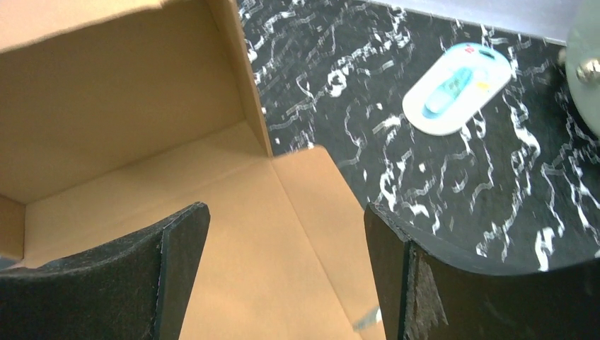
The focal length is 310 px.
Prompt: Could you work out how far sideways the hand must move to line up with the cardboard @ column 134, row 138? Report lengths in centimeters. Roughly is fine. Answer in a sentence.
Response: Measured left/right from the fingertips, the cardboard @ column 134, row 138 sits 16 cm to the left.

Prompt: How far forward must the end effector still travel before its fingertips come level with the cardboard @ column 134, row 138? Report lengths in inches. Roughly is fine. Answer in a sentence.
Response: The remaining forward travel before the fingers are even with the cardboard @ column 134, row 138 is 6 in.

